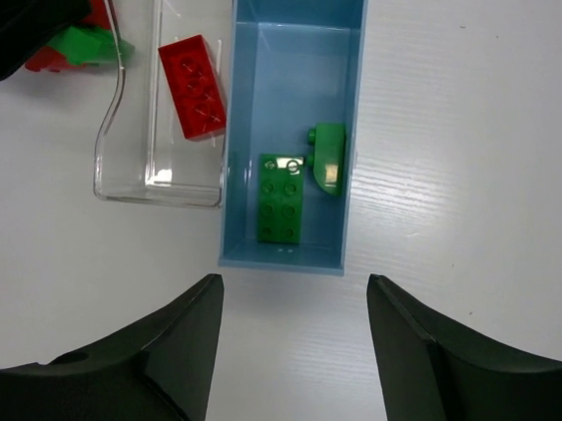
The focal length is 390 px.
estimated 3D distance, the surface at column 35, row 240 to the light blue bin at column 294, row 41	0.25 metres
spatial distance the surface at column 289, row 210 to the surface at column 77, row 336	0.20 metres
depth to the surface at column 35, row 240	0.32 metres
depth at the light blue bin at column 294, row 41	0.29 metres
